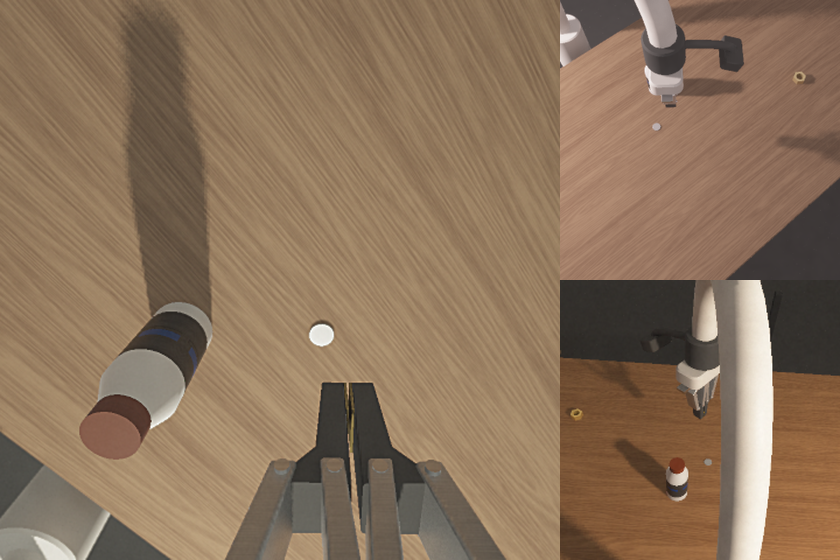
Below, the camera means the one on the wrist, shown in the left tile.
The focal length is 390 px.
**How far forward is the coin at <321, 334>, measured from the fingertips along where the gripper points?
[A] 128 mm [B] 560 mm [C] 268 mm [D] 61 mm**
A

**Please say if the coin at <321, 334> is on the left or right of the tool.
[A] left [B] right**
A

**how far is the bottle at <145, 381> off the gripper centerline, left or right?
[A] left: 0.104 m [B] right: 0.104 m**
A

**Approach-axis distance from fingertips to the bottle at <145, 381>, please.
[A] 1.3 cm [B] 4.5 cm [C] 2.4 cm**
B

